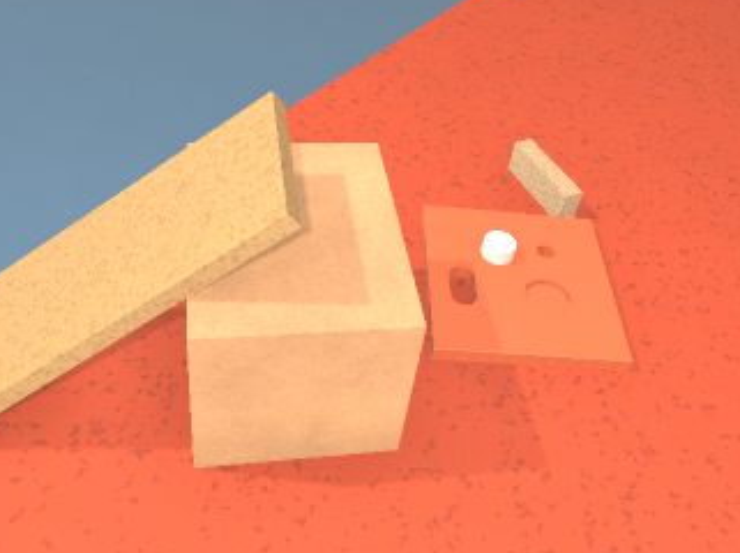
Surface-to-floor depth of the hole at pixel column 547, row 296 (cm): 0.4
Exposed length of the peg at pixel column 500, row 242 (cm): 1.0
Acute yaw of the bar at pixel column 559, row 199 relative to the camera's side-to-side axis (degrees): 64
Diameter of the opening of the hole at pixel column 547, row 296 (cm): 3.0
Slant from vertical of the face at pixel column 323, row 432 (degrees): 0
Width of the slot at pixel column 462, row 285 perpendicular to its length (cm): 1.7
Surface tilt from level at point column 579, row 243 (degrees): 0
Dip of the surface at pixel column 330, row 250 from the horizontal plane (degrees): 0
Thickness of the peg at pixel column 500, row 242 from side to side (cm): 2.2
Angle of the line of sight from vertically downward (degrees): 45
